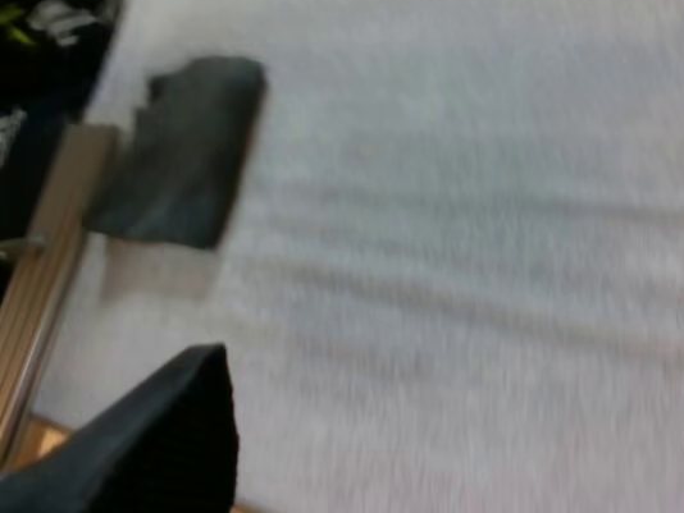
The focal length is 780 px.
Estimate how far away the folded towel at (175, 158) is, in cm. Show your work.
Actual size ≈ 16.9 cm
Edges: (148, 241), (210, 57)
Size in the image = sqrt((210 - 148)^2 + (241 - 57)^2) = 194 px
Distance from the camera = focal length * actual size / size in the image = 780 * 16.9 / 194 = 67.9 cm
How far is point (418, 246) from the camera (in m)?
0.490
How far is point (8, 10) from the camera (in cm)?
100.7
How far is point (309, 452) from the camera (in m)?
0.476
